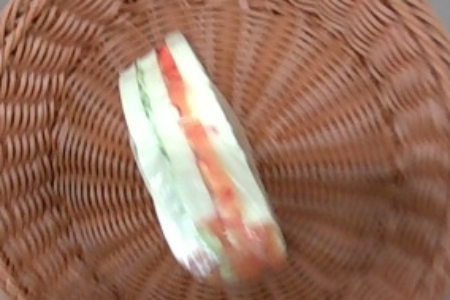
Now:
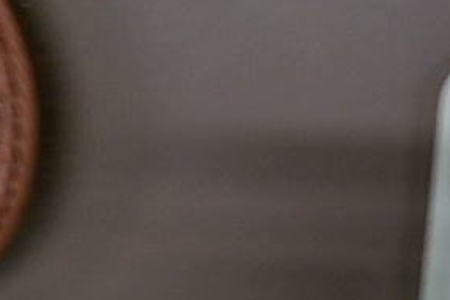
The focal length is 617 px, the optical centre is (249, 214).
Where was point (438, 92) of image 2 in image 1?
out of view
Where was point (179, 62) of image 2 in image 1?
out of view
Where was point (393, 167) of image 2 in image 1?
out of view
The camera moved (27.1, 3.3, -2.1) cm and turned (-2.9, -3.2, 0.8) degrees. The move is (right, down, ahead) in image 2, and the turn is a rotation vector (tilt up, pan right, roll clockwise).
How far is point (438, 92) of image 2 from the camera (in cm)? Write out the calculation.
In image 1: out of view, so can't triangulate
Depth by eye ≈ 37.0 cm
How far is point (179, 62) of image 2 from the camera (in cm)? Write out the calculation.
In image 1: out of view, so can't triangulate
Depth by eye ≈ 38.4 cm
